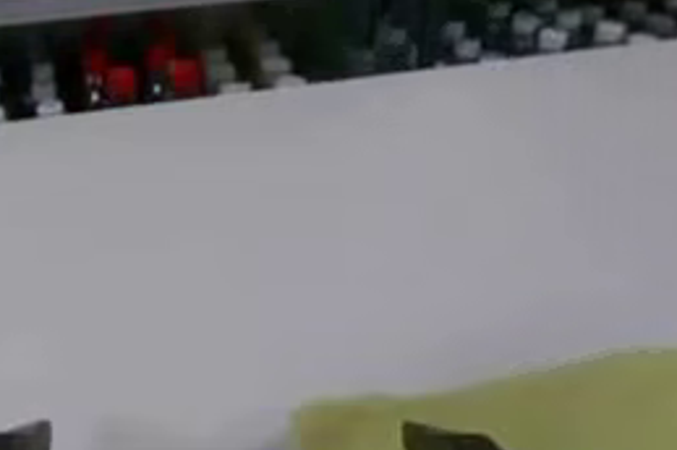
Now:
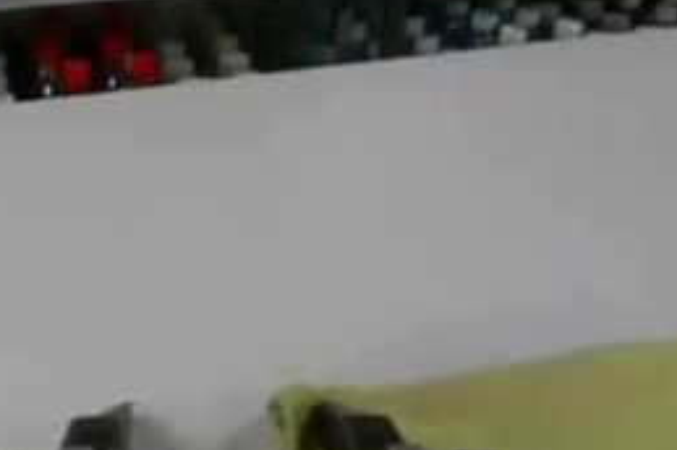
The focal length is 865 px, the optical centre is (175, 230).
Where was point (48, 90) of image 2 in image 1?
[95, 96]
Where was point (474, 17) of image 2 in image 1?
[515, 20]
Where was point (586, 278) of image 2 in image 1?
[594, 278]
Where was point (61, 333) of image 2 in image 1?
[110, 326]
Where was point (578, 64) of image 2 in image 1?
[602, 73]
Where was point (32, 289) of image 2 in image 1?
[84, 286]
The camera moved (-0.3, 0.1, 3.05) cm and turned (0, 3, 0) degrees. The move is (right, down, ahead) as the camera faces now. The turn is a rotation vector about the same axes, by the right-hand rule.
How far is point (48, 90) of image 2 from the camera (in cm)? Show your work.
Match in image 1: (95, 96)
Lens distortion: small
Corrected for the turn = (95, 96) rotated by (0, -3, 0) degrees = (49, 95)
Shift in y = 95 - 90 = 5 px, too small to triangulate
Depth by eye ≈ 97.3 cm
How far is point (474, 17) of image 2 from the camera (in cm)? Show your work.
Match in image 1: (515, 20)
Lens distortion: small
Corrected for the turn = (515, 20) rotated by (0, -3, 0) degrees = (464, 24)
Shift in x = 464 - 474 = -10 px
Pixels from centre = 464 - 175 = 289 px
Depth = (focal length · move right - pixels from centre · move ahead) / shift = (865 · (-0.3) - 289 · 3.05) / (-10) = (-259.5 - 881.45) / (-10) = -1140.95 / (-10) = 114.1 cm
